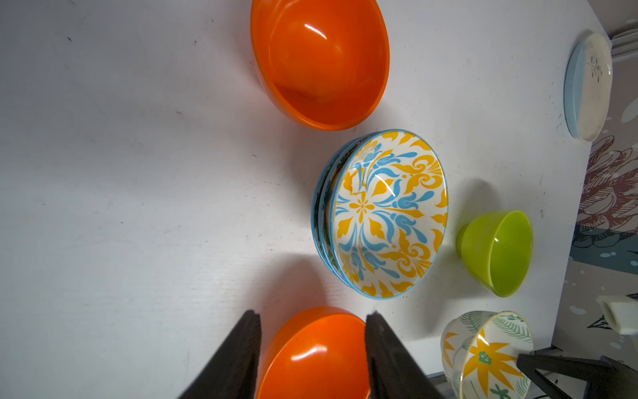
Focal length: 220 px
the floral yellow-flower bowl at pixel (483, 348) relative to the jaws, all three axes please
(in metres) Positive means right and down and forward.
[+0.225, +0.217, +0.117]
